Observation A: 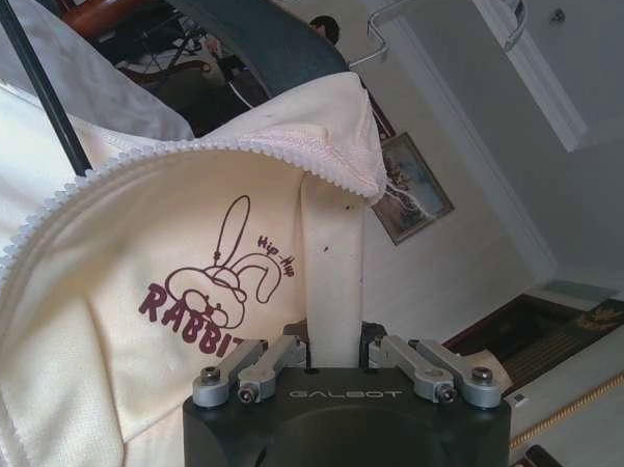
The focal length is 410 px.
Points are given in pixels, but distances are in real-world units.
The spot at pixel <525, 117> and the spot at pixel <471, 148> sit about 0.78 meters from each other.
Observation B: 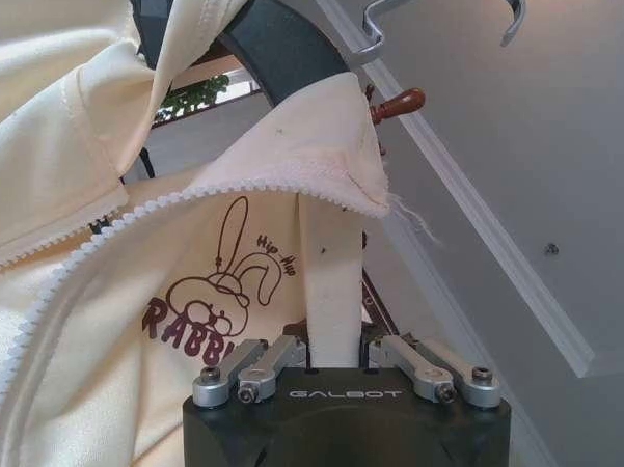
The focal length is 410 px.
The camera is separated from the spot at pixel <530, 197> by 2.47 meters.
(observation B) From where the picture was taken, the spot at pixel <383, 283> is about 3.74 meters away.
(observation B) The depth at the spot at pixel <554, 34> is 1.93 meters.
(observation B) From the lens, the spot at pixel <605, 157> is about 1.92 meters away.
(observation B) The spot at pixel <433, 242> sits 3.60 meters from the camera.
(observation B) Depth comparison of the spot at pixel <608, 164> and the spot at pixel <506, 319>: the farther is the spot at pixel <506, 319>.
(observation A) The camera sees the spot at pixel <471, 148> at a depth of 3.59 meters.
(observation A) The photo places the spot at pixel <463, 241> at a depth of 3.58 meters.
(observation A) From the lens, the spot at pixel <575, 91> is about 2.45 meters away.
